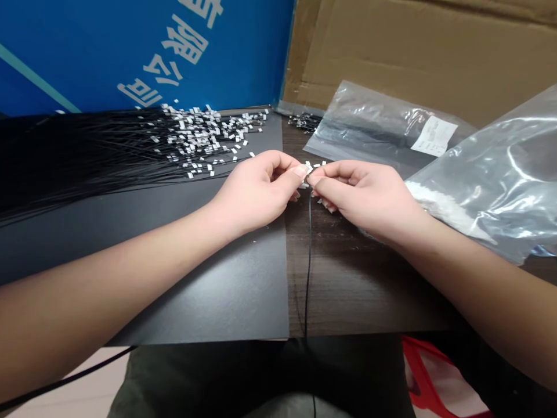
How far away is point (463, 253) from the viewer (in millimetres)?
150

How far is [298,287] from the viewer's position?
0.20 meters

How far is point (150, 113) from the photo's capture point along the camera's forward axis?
10.30 inches

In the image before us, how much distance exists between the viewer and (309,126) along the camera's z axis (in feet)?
1.11

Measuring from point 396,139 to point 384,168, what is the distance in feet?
0.58

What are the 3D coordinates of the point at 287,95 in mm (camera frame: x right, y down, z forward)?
(16, -252, 315)

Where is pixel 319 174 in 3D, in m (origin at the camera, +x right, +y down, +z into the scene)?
(0.047, -0.052, 0.213)

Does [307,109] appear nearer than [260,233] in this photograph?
No

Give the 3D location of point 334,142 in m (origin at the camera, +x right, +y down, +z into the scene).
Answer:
(0.096, -0.148, 0.314)

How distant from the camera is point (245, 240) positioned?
21.9cm

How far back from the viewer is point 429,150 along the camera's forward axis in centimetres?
28.6

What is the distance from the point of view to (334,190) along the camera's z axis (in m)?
0.18

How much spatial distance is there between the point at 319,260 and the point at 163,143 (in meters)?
0.30

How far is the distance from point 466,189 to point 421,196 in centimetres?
8.0

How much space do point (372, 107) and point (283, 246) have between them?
1.000 feet

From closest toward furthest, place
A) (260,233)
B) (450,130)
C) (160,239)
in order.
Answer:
(160,239) → (260,233) → (450,130)

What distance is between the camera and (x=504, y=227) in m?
0.23

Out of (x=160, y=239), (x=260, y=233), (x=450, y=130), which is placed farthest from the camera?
(x=450, y=130)

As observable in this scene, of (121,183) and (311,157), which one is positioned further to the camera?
(311,157)

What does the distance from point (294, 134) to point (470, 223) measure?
31.9 cm

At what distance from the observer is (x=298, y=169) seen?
0.671 ft

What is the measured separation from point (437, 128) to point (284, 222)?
308 millimetres

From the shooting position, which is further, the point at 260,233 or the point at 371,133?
the point at 371,133
